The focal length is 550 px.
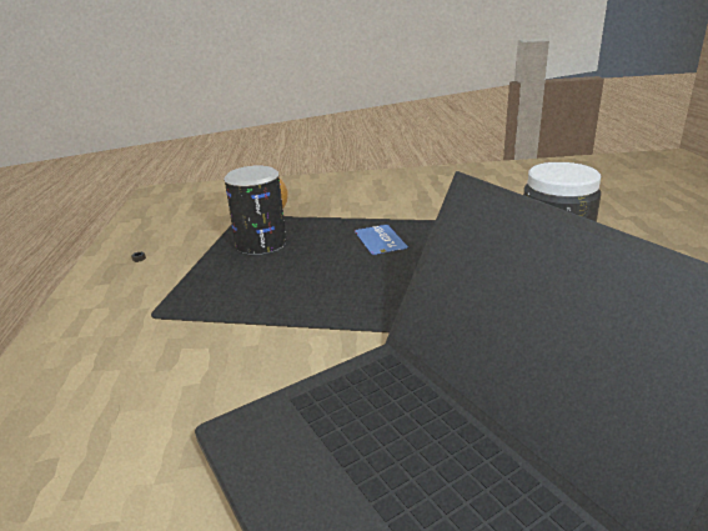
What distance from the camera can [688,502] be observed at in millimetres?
330

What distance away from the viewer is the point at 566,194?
54.9cm

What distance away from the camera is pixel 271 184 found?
0.73 meters

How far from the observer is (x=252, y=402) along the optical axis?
49.2 cm

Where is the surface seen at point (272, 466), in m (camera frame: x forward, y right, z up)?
(0.427, -0.063, -0.156)

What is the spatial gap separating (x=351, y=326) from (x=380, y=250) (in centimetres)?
18.6

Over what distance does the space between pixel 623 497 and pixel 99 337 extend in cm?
53.3

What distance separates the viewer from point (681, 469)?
1.103ft

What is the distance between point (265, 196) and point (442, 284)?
31.8 centimetres

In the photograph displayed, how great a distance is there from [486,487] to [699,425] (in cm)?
14.7

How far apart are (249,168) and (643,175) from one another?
709 mm

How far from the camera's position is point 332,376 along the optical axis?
518 mm

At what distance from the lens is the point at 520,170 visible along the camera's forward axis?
1.04 metres

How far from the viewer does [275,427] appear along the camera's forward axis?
1.520ft

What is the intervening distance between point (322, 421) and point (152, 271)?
0.40m

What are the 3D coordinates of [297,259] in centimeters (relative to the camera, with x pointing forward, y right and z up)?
(75.6, -7.8, 0.9)

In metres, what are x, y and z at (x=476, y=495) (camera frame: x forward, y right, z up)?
(0.394, 0.088, -0.165)

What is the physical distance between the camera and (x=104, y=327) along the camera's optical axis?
63.3 cm
